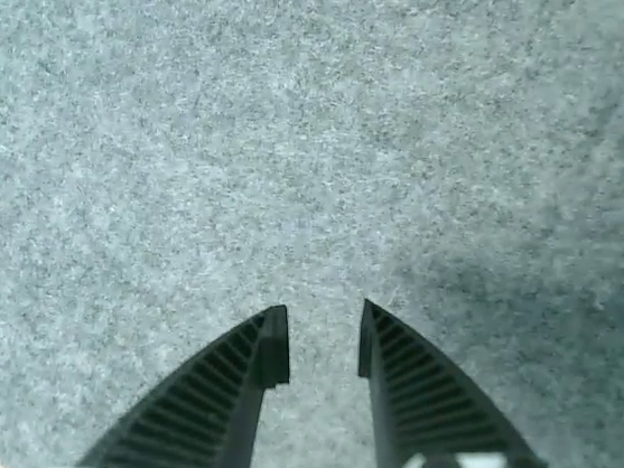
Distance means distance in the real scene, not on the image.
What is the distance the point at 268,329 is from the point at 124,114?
0.448 feet

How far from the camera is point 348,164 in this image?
188 millimetres

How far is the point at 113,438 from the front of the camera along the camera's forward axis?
0.280ft

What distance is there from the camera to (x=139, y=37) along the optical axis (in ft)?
0.704

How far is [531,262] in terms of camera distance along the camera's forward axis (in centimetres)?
17.0

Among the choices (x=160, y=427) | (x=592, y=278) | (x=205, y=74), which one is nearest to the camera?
(x=160, y=427)

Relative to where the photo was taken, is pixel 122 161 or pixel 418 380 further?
pixel 122 161

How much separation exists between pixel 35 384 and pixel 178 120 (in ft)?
0.418

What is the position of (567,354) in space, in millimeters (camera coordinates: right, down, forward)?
(84, 40, 166)

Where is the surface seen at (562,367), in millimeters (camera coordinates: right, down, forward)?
(82, 44, 166)

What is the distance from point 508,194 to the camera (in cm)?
17.3

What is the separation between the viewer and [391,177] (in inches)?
7.23

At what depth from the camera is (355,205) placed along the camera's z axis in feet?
0.611

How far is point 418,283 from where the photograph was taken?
0.179m

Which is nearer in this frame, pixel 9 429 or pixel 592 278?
pixel 592 278

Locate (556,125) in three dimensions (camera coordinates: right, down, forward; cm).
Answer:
(8.3, -3.7, 17.1)

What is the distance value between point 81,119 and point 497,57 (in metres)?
0.170

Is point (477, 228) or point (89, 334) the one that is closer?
point (477, 228)

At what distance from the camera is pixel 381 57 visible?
18.8 cm

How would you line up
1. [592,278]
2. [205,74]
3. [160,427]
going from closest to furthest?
[160,427], [592,278], [205,74]

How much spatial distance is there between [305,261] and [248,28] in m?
0.096

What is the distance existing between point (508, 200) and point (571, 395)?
0.220 feet
